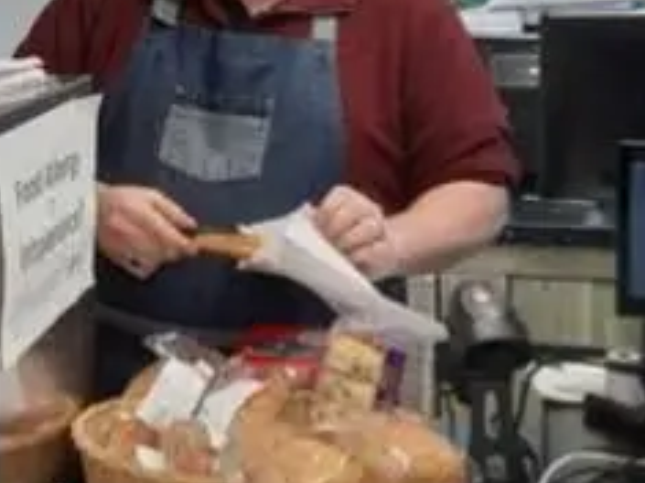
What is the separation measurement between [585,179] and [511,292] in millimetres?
1423

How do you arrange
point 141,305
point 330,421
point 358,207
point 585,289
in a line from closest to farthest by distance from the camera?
point 330,421
point 358,207
point 141,305
point 585,289

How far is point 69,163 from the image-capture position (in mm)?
1514

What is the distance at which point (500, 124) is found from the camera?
85.7 inches

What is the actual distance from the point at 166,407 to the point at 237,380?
72mm

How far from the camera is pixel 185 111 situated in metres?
2.10

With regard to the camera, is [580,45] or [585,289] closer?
[580,45]

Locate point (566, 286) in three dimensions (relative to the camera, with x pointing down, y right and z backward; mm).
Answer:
(83, 452, -3163)

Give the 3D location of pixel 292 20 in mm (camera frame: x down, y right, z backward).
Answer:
(-282, -38, -2131)

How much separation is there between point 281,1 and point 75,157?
67 cm

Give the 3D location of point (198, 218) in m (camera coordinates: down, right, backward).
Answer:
(-0.03, -0.15, -2.07)

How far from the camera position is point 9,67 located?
1.46 meters

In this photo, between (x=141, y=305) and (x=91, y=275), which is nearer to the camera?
(x=91, y=275)

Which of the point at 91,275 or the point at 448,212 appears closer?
the point at 91,275

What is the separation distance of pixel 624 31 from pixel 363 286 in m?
0.36

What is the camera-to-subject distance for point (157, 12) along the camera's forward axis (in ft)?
7.05

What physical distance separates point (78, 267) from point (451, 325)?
353mm

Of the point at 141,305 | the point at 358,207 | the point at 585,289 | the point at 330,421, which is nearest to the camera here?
the point at 330,421

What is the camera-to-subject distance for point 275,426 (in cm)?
145

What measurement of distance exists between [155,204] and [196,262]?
13.4 inches

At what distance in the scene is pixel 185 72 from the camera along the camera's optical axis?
2.11 metres

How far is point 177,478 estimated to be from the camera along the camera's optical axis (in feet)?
4.65

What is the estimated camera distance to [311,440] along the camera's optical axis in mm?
1405
